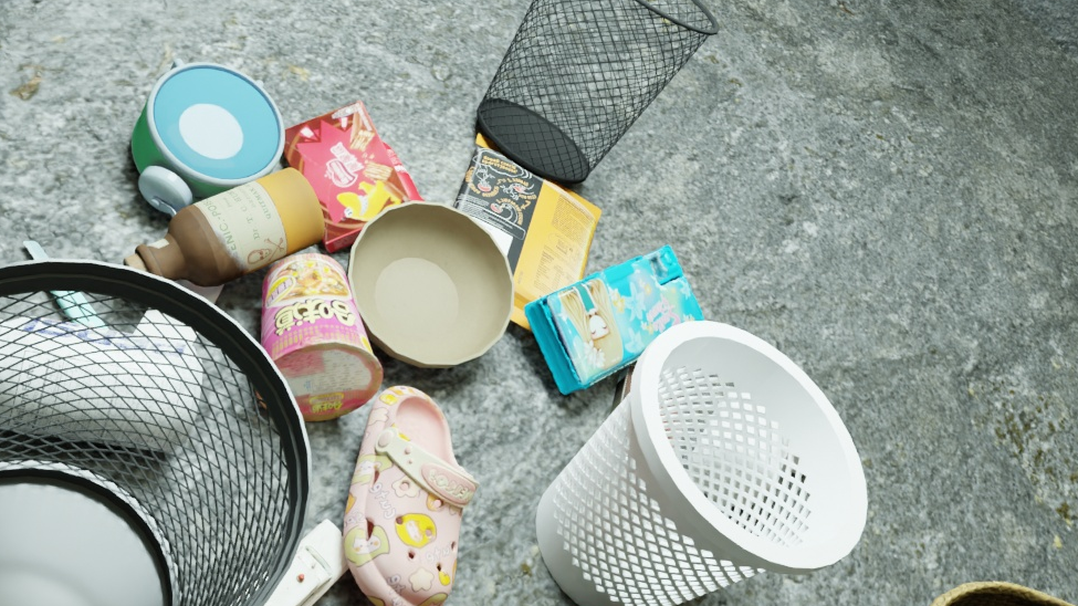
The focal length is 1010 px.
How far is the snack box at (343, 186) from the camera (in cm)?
94.5
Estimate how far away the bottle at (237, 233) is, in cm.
80.8
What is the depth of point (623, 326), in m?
0.973
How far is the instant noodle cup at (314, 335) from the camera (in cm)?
80.8
